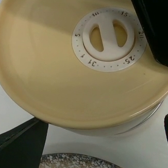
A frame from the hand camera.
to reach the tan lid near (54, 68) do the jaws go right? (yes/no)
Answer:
No
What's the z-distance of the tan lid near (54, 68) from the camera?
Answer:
About 11.3 cm
